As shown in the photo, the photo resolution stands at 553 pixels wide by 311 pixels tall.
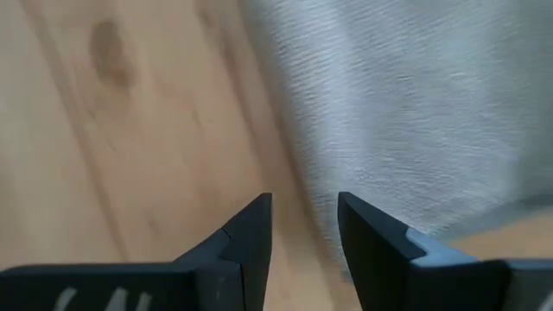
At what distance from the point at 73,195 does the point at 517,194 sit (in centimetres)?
20.5

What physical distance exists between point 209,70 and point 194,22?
23 millimetres

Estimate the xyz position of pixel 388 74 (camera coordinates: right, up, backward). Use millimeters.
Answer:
(46, 35, -121)

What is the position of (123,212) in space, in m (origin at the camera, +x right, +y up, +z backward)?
(-0.077, -0.027, -0.137)

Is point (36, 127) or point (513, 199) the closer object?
point (513, 199)

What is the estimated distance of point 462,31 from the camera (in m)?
0.117

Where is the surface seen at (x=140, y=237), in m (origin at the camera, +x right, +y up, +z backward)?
(-0.069, -0.039, -0.137)

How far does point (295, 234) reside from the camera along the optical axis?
12.9 cm

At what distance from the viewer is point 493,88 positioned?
11.7 centimetres

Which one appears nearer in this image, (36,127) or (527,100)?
(527,100)

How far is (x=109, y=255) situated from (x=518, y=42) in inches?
8.23

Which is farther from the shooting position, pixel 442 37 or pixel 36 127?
pixel 36 127

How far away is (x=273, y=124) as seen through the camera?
0.417ft

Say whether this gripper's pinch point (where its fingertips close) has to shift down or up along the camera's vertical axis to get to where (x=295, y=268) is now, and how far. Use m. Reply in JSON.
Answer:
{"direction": "down", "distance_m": 0.033}

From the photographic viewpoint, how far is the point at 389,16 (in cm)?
11.9

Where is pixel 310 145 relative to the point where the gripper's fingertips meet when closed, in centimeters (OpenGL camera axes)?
(0.3, 2.4, -1.7)

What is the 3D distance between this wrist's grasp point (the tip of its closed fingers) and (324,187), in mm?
20

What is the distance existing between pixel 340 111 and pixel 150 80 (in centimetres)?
8.9

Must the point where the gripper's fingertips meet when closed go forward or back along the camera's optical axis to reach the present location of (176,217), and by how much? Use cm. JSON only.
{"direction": "forward", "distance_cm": 2.5}

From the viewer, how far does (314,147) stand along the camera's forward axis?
0.126m

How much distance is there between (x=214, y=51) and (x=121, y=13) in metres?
0.049

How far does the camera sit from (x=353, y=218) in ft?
0.286

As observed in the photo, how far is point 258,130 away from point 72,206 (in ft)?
0.336

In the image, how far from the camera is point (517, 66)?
0.379ft

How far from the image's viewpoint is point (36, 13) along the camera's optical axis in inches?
5.32
